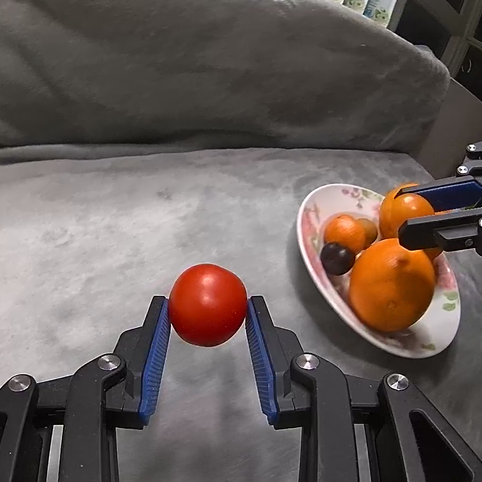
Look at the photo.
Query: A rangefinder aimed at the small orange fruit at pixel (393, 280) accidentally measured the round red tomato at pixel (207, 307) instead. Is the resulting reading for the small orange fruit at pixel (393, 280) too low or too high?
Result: Too low.
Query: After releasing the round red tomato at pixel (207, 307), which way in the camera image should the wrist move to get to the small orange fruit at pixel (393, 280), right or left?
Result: Right.
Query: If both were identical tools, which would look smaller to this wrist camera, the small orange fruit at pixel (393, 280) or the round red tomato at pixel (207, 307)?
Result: The small orange fruit.
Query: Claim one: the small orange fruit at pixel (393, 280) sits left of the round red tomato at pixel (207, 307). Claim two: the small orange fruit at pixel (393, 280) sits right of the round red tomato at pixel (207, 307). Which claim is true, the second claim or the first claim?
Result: The second claim.
